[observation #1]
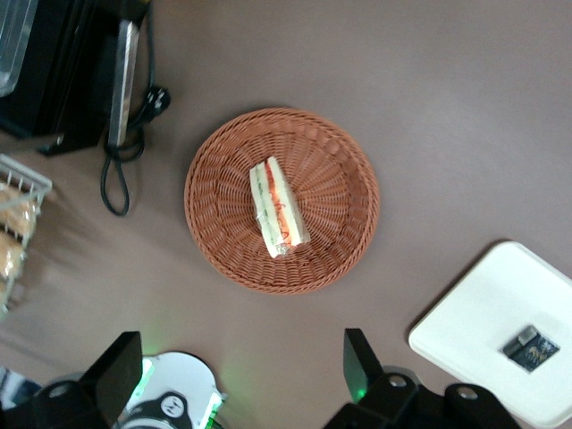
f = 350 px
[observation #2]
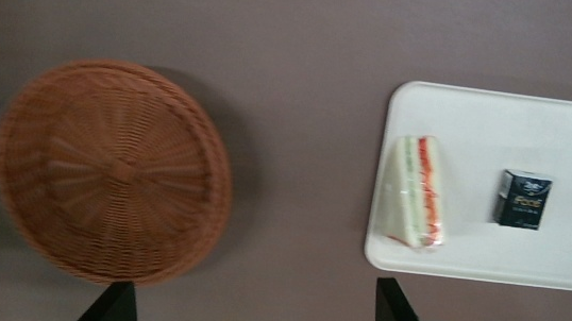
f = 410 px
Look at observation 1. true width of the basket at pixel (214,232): 11.6 in.
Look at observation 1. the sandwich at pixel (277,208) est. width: 2.3 in.
